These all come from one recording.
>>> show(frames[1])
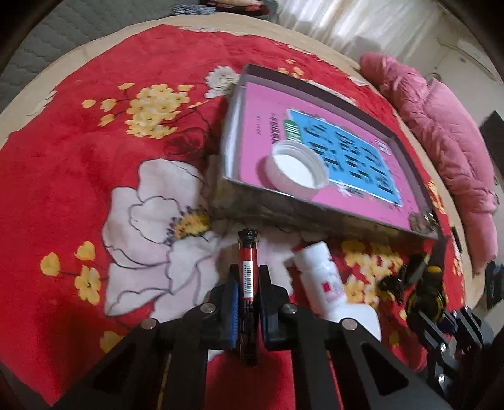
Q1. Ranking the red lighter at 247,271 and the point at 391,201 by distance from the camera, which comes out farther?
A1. The point at 391,201.

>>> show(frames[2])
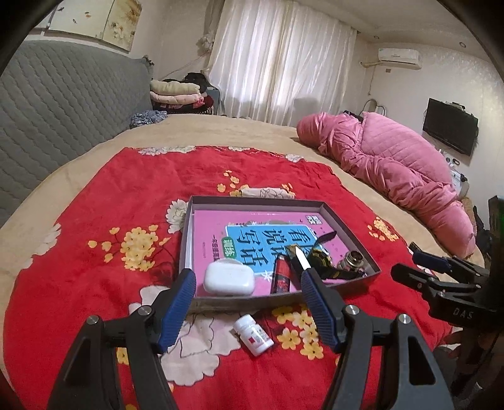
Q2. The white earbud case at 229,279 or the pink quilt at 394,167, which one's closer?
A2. The white earbud case.

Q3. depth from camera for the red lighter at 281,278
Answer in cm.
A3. 25.4 centimetres.

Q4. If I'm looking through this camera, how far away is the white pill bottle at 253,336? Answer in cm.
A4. 18.2 centimetres.

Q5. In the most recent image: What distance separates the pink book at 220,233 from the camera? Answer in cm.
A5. 32.9 centimetres.

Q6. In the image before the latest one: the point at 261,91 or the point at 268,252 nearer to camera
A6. The point at 268,252.

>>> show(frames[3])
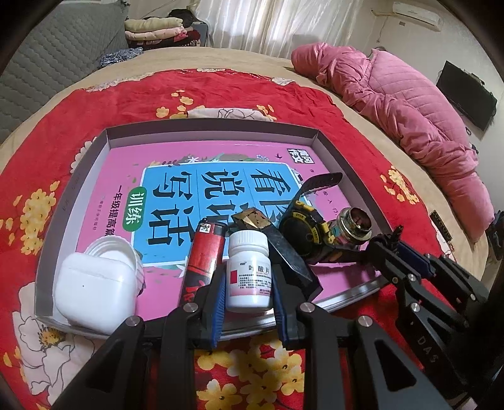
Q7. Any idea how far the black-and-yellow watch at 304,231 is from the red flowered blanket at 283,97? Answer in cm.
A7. 41.9 centimetres.

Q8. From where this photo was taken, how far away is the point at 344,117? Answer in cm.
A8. 47.0 centimetres.

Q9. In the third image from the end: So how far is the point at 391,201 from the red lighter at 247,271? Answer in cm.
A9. 21.1 centimetres.

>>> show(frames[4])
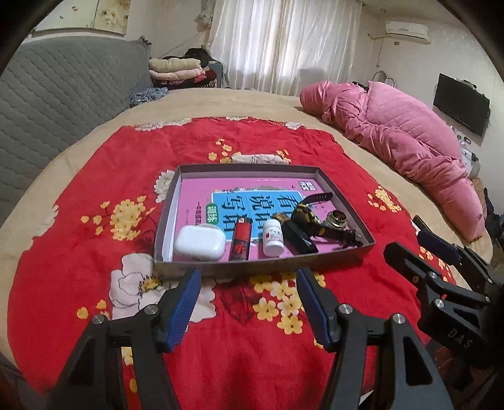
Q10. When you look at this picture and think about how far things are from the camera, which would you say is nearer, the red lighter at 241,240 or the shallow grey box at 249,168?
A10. The red lighter.

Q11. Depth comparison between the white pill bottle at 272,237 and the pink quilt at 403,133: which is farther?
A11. The pink quilt.

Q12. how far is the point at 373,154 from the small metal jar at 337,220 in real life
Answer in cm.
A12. 66.5 centimetres.

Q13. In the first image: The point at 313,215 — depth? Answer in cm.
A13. 12.1 centimetres.

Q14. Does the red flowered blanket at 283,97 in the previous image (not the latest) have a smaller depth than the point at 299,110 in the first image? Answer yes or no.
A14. No.

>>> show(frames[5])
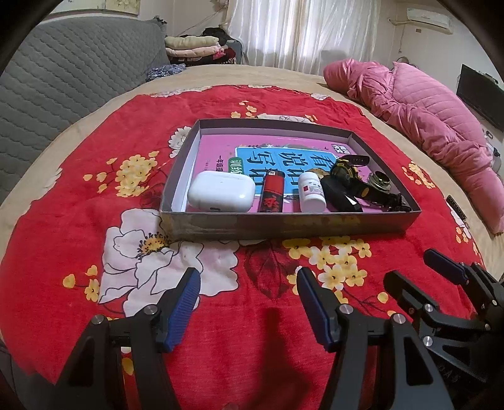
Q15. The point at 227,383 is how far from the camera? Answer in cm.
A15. 9.6 centimetres.

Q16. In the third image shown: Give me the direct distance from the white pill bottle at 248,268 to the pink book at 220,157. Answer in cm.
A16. 15.0 centimetres.

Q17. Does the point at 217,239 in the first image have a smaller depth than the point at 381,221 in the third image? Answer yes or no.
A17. Yes.

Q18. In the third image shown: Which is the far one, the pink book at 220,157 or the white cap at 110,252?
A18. The pink book.

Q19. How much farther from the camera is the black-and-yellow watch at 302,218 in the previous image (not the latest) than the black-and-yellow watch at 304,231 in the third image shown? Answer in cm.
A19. 13.6 centimetres.

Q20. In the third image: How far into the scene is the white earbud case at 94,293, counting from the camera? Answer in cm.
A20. 7.2 centimetres.

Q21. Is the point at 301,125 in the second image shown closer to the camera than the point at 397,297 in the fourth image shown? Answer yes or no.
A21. No.

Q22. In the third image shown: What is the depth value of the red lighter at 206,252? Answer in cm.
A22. 11.9 centimetres.

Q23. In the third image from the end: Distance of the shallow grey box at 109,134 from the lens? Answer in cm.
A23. 18.1 centimetres.

